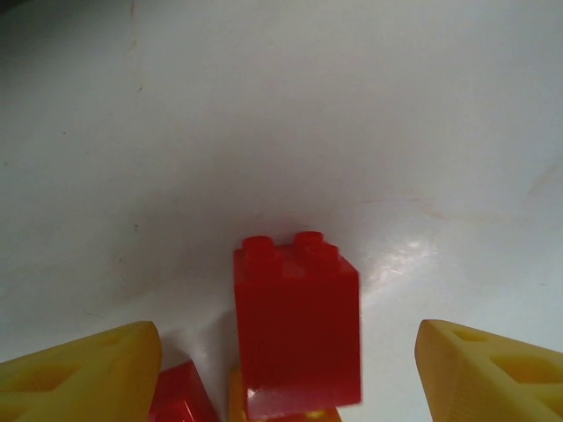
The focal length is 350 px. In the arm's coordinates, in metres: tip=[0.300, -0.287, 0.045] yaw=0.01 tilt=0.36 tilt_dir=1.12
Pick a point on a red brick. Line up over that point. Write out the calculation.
Red brick: pixel (297, 325)
Going straight down, the gripper lands at: (287, 339)
Gap right in the image: about 0.002 m
Gap up in the image: about 0.007 m
Image right, in the arm's axes = (cos(yaw), sin(yaw)) = (cos(0.01), sin(0.01)) = (1.000, 0.010)
Image up, in the arm's axes = (-sin(yaw), cos(yaw)) = (-0.010, 1.000)
Move = gap right * image right + gap up * image up = 0.002 * (1.000, 0.010) + 0.007 * (-0.010, 1.000) = (0.002, 0.007) m
Target = tip + move = (0.300, -0.287) + (0.002, 0.007) = (0.302, -0.280) m
Length of the move = sqrt(0.002^2 + 0.007^2) = 0.007 m
Lined up before moving (within 0.02 m)? 0.007 < 0.02, so yes
